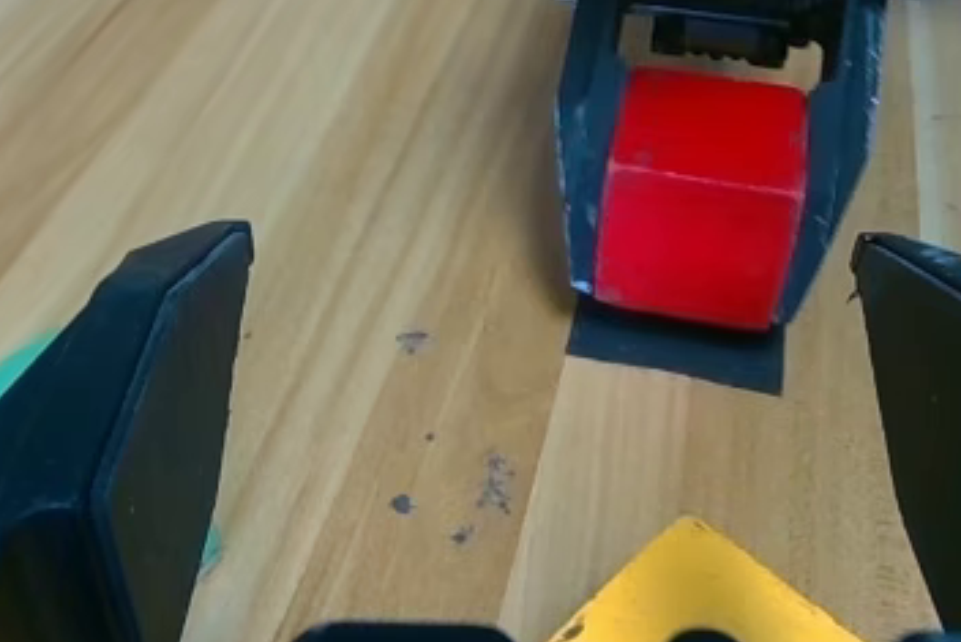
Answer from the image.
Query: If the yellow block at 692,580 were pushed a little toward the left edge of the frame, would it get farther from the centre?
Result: no
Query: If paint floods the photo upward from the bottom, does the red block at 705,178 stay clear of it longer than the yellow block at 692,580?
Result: yes
